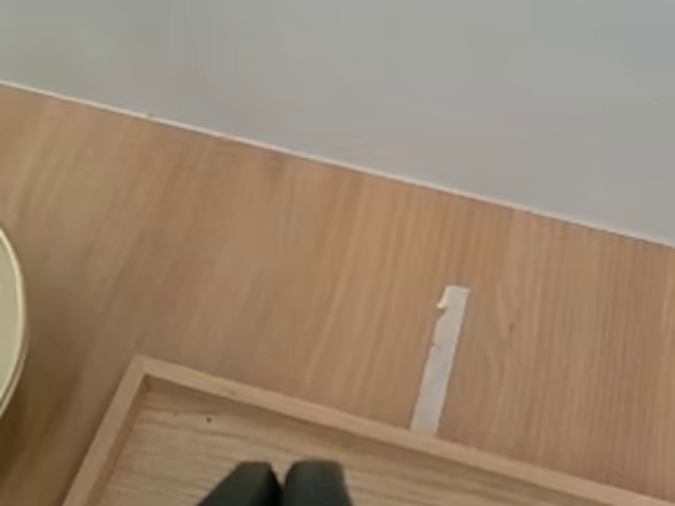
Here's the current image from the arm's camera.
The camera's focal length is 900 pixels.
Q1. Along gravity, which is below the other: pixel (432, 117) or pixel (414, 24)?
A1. Pixel (432, 117).

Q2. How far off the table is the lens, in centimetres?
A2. Approx. 38.0 cm.

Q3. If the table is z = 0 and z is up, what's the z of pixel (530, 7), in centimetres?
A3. Approx. 13.1 cm.

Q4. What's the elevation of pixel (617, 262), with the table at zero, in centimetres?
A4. Approx. 0.0 cm.

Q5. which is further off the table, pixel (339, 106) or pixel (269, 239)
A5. Pixel (339, 106).

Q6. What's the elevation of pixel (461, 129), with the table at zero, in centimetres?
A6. Approx. 4.8 cm.

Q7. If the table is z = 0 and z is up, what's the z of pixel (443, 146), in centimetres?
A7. Approx. 3.3 cm.

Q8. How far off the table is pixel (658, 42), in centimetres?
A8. Approx. 12.9 cm.

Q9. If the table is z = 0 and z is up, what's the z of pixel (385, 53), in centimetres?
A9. Approx. 8.7 cm.

